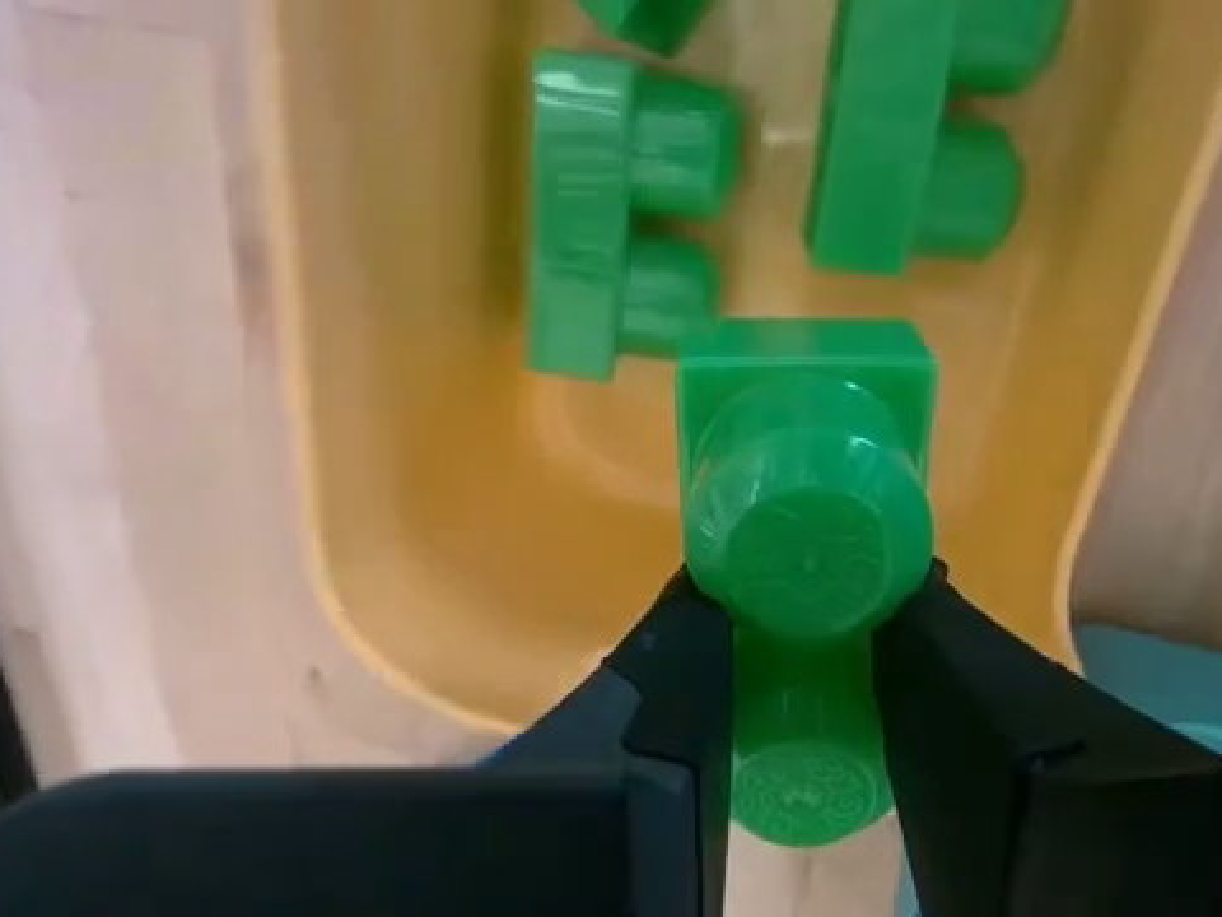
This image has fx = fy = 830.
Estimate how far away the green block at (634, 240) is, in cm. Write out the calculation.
Physical size ≈ 5.8 cm
Endpoints: (633, 353), (637, 68)
Size in pixels = √((637 − 633)² + (353 − 68)²) = 285 px
Depth = focal length × physical size ÷ size in pixels = 830 × 5.8 ÷ 285 = 16.9 cm
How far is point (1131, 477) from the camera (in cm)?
20.3
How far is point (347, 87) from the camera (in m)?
0.128
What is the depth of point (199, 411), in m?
0.241
